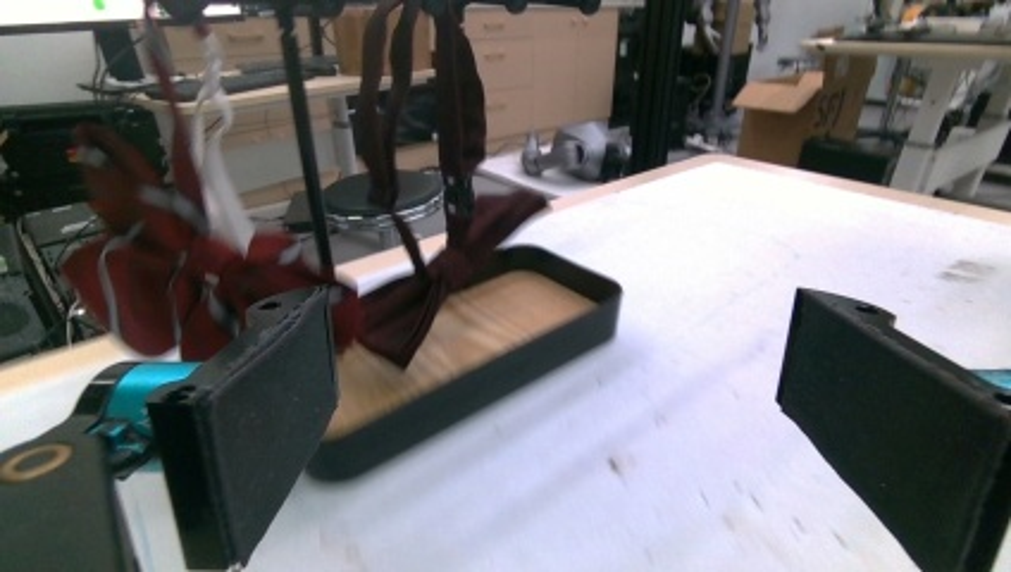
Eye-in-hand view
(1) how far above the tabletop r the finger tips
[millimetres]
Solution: 121
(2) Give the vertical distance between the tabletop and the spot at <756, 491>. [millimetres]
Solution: 0
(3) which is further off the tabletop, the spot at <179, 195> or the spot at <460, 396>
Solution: spot at <179, 195>
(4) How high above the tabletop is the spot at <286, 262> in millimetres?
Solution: 95
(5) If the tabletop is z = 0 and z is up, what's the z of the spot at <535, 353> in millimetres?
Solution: 21
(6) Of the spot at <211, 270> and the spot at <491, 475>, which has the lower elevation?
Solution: spot at <491, 475>
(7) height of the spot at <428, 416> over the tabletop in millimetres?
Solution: 17
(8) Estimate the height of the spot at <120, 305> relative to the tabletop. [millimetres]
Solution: 67
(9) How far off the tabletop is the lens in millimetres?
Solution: 182
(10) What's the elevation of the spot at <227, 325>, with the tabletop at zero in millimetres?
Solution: 66
